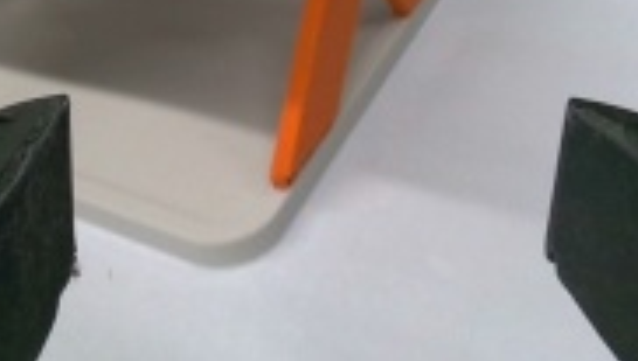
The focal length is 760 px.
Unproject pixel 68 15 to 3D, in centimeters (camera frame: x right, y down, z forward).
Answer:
(-12.2, -8.0, 35.4)

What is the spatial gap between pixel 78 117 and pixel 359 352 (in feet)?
0.487

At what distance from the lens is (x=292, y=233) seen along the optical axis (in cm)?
25.9

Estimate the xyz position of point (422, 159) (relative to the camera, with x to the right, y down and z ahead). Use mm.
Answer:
(36, -8, 278)

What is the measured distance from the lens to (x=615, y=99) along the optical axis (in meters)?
0.293

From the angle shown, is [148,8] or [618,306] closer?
[618,306]

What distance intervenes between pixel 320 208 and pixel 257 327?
0.051m

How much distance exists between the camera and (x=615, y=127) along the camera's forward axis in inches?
3.66

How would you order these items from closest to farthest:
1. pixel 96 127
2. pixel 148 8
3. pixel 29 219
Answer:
pixel 29 219, pixel 96 127, pixel 148 8

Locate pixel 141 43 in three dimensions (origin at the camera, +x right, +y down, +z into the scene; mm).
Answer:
(-79, -61, 331)

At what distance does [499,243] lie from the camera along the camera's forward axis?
9.84 inches

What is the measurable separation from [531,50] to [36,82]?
8.22 inches

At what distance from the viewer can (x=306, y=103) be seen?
24.7 centimetres

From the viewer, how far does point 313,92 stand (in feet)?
0.821

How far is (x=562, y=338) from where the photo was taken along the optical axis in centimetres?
22.5

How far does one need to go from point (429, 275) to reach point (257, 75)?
111 millimetres

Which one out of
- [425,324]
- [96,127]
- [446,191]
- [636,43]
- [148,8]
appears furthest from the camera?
[148,8]

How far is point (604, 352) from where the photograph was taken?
0.221 meters

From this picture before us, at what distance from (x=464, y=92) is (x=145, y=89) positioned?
0.418 feet

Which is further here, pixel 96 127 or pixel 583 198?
pixel 96 127

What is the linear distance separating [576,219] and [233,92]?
0.211 metres

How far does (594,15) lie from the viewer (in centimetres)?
33.1

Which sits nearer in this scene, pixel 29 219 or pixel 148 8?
pixel 29 219
